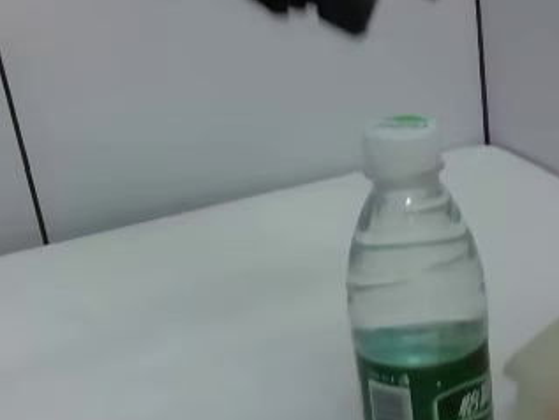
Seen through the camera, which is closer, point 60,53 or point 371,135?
point 371,135

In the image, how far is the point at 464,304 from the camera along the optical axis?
1.461 ft

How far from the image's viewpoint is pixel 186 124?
0.888 metres

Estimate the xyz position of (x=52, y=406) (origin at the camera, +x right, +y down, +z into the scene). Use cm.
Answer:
(-13.3, 11.6, 62.5)

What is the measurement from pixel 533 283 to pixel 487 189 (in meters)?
0.181

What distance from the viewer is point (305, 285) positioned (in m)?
0.738

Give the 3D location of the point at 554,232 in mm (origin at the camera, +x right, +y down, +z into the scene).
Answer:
(197, 16, 762)

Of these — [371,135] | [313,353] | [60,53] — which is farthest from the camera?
[60,53]

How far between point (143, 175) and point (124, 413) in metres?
0.323

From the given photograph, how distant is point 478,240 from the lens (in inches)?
30.07

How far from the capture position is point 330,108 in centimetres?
92.0

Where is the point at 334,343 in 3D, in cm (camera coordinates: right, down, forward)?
(3.4, 8.2, 65.1)

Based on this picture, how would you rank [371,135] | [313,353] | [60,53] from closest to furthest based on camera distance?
[371,135] → [313,353] → [60,53]

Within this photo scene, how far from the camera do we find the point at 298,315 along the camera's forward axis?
0.694 metres

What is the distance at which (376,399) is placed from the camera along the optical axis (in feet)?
1.518

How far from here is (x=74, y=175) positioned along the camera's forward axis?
0.876m

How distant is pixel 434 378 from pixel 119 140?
19.24 inches

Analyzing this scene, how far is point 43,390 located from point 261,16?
1.224 feet

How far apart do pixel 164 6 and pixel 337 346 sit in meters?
0.341

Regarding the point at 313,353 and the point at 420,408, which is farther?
the point at 313,353

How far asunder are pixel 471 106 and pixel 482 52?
0.163ft

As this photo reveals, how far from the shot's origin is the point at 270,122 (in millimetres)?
909
